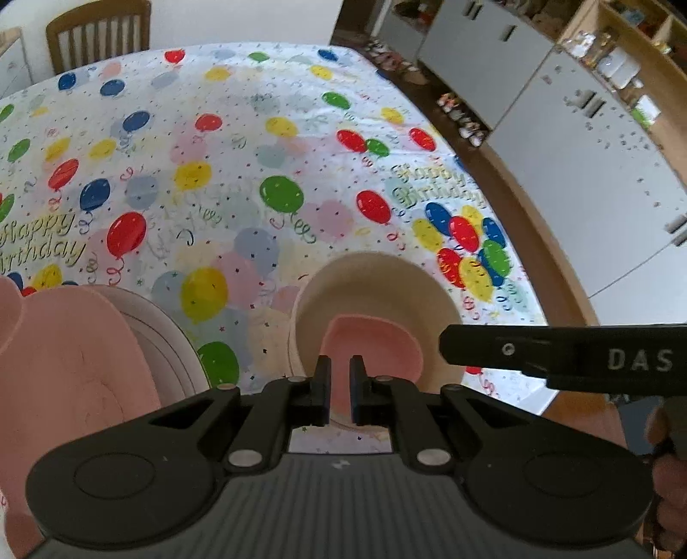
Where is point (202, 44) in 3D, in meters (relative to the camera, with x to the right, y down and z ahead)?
(-0.532, -0.937, 0.895)

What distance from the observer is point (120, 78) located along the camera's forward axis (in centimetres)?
35.6

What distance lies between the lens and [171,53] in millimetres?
403

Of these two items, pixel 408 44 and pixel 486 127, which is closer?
pixel 486 127

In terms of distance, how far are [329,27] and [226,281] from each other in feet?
4.45

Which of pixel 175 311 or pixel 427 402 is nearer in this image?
pixel 427 402

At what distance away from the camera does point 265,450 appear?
2.40 inches

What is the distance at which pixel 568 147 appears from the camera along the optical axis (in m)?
1.36

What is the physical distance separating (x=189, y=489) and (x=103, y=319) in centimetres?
19.9

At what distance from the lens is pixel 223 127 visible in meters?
0.35

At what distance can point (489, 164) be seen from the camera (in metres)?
1.91

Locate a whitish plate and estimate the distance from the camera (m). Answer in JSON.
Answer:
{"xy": [159, 326], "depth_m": 0.206}

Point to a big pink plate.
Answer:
(65, 369)

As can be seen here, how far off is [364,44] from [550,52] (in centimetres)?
171.4

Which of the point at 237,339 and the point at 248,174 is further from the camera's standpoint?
the point at 248,174

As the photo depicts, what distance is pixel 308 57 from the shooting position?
498mm

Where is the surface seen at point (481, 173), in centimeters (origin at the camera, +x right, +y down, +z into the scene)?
(90.2, -71.7, 182.1)

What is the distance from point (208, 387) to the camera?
0.20 meters

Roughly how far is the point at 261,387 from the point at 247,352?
1.20 inches
